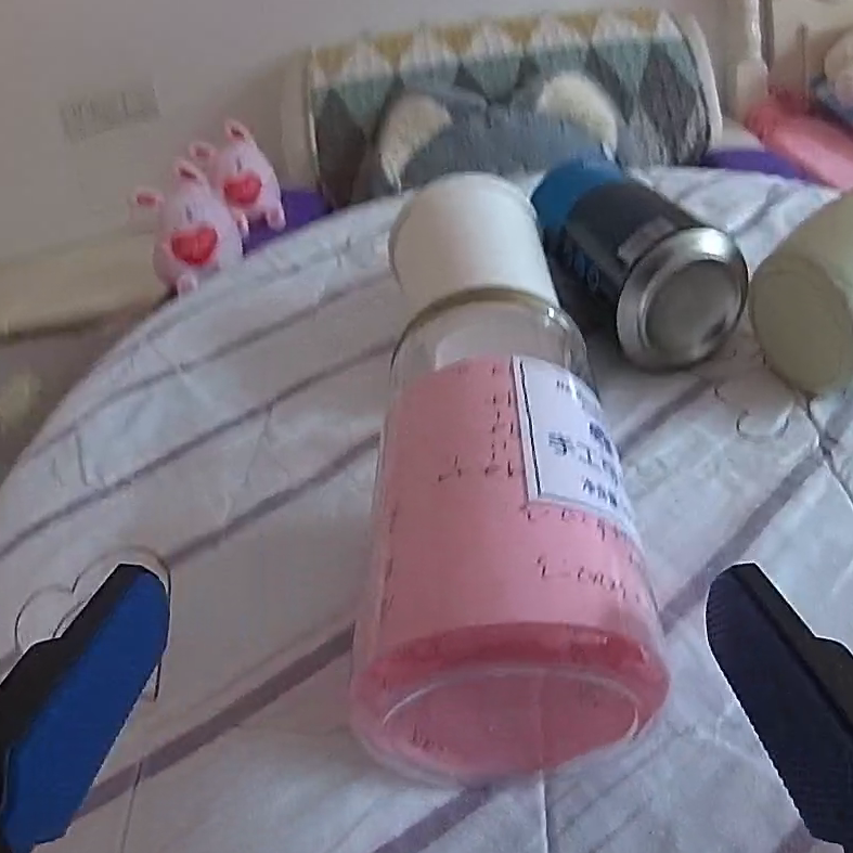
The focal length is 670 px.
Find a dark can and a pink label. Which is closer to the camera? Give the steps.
Dark can: at (667, 280), depth ≈ 24.5 cm
Pink label: at (504, 519), depth ≈ 13.0 cm
Comparison: 13.0 < 24.5
Closer: pink label
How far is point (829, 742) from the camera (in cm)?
6.4
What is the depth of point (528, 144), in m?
0.923
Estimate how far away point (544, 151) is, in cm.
92.2
